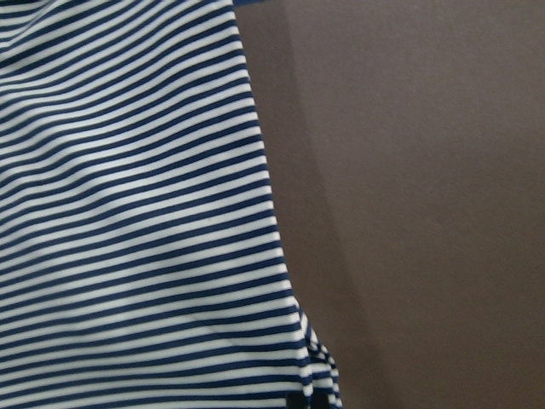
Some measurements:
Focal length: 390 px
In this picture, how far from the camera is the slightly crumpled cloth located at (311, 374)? Estimated at 15.8 centimeters.
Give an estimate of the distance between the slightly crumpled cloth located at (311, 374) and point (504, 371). 7.7 centimeters
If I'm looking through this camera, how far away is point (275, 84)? About 18.1 centimeters from the camera.
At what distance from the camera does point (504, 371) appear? It's about 15.5 centimeters away.
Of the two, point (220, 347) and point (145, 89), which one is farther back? Looks like point (145, 89).
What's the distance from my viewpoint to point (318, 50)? 17.7 centimeters.
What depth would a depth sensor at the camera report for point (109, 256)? About 18.6 centimeters.
